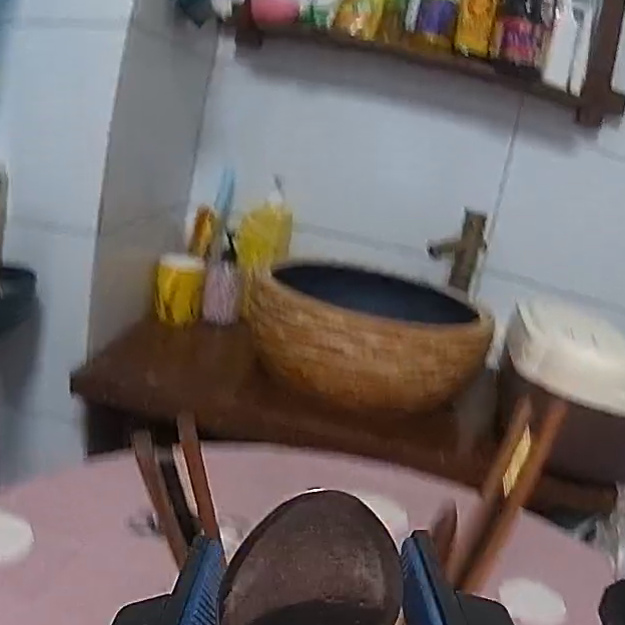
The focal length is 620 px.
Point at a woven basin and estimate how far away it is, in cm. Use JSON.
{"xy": [359, 338], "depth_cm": 78.2}
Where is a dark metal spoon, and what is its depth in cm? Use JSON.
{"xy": [314, 581], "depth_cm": 10.9}
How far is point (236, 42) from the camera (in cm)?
102.2
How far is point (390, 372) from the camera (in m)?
0.801
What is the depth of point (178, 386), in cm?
83.4
